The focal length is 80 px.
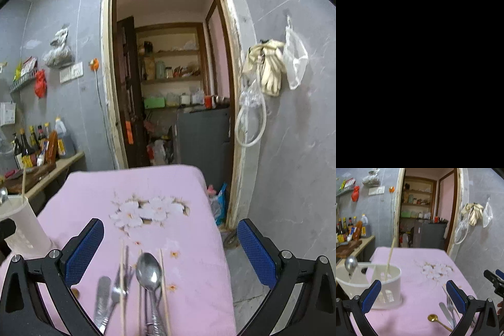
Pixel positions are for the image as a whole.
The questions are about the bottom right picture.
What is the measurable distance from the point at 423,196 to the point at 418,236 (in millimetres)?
1330

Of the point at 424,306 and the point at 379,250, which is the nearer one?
the point at 424,306

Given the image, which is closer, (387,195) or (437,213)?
(387,195)

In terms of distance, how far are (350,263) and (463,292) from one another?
0.818 feet

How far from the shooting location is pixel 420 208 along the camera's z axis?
1941mm

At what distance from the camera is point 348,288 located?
4.33 inches

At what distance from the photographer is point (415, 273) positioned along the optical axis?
0.34 m

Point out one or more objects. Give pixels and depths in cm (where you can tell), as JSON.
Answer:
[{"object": "knife", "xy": [446, 312], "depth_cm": 18.8}, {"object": "steel spoon", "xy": [350, 263], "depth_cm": 15.1}, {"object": "white plastic utensil holder", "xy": [360, 290], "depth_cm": 11.7}, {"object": "gold spoon", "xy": [433, 318], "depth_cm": 16.6}, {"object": "chopstick", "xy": [390, 258]}, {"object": "doorway", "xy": [421, 213], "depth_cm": 191.4}]

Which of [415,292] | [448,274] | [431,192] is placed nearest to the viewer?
[415,292]

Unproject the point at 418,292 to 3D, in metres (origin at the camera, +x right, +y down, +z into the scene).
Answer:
(-0.002, 0.143, 0.257)

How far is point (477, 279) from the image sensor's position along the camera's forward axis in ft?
2.09

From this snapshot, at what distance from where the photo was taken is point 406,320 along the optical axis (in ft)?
0.52

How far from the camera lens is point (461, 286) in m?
0.29

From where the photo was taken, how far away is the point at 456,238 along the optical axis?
943 mm

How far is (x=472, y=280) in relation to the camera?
71.3 centimetres

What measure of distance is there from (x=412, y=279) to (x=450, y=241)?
0.86 m

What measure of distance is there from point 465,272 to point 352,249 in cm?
115.2

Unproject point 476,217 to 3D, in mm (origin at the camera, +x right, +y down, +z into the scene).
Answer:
(599, -372, 630)
